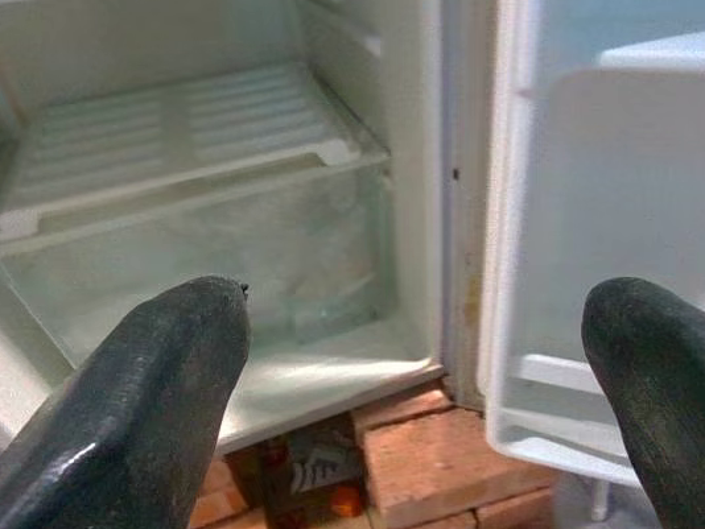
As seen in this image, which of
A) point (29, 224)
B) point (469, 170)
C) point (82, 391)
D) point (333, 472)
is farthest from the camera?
point (333, 472)

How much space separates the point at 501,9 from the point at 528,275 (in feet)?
0.551

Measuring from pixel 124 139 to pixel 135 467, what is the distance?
0.548m

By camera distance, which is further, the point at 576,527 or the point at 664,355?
the point at 576,527

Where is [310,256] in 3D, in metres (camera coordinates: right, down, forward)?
(-0.044, -0.008, 0.580)

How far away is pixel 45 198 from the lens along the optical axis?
1.555 feet

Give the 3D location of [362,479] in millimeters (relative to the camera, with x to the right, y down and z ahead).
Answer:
(14, 302, 752)

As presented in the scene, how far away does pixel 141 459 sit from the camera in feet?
0.206

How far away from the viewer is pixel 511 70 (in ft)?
0.879

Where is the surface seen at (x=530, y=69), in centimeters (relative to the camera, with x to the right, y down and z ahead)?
(8.8, -9.7, 26.4)

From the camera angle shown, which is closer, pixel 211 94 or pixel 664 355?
pixel 664 355

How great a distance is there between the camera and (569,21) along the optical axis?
0.261 metres

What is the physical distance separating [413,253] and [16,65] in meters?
0.475

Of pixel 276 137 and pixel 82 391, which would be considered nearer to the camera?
pixel 82 391

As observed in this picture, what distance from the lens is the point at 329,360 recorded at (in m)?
0.625

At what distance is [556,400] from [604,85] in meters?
0.248

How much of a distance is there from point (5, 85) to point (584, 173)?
0.612 m

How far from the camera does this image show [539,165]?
304mm

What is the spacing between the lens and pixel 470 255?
0.442 m

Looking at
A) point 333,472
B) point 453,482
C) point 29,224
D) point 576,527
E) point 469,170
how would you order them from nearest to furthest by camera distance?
point 469,170
point 29,224
point 453,482
point 576,527
point 333,472

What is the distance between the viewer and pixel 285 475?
0.781m

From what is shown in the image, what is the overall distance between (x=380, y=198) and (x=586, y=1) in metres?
0.315

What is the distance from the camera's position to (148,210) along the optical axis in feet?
1.591
